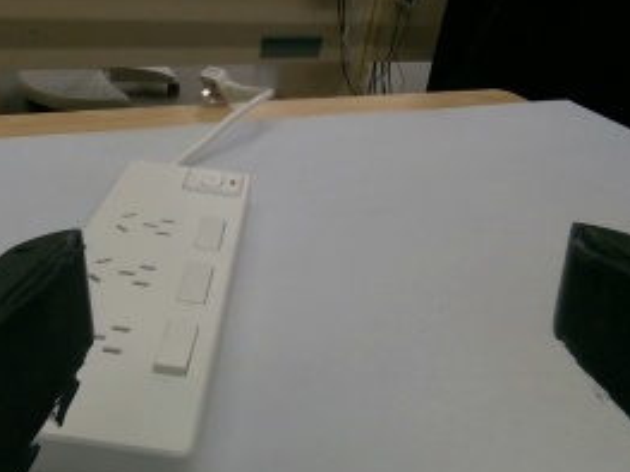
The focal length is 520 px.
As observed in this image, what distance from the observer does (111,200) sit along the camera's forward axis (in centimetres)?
30.9

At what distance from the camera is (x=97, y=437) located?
18.4 centimetres

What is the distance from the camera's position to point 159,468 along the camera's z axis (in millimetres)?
189

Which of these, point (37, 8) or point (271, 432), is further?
point (37, 8)

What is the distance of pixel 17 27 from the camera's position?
1.227m

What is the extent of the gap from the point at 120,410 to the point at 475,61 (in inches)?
60.32

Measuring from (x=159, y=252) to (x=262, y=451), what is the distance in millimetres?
116

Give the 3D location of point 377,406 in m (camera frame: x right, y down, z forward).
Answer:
(0.028, 0.079, 0.249)

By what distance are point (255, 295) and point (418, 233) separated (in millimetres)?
140

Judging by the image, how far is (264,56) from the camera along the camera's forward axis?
1573mm

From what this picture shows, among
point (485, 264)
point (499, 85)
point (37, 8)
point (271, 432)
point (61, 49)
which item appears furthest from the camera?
point (499, 85)

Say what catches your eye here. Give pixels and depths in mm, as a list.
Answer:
- power strip [168, 291]: 252 mm

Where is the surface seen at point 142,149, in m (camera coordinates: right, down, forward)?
(-0.142, -0.071, 0.414)

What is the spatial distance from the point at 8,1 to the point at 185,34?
1.488 feet

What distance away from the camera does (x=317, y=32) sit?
62.99 inches

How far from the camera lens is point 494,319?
316 mm

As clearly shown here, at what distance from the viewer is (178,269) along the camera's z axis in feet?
0.874

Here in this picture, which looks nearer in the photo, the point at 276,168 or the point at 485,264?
the point at 485,264
